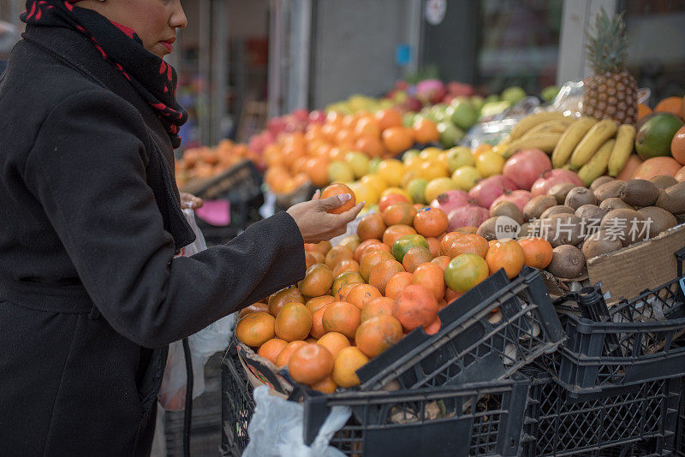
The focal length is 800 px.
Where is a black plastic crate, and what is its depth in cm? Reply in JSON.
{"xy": [473, 337], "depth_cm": 121.1}
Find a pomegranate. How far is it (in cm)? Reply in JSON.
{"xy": [554, 181], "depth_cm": 170.3}
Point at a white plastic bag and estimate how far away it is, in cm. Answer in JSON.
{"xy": [195, 343], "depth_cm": 155.7}
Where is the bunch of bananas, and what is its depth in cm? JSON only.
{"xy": [575, 142], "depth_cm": 184.4}
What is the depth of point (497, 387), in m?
1.18
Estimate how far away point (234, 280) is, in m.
1.19
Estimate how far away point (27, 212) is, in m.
1.19
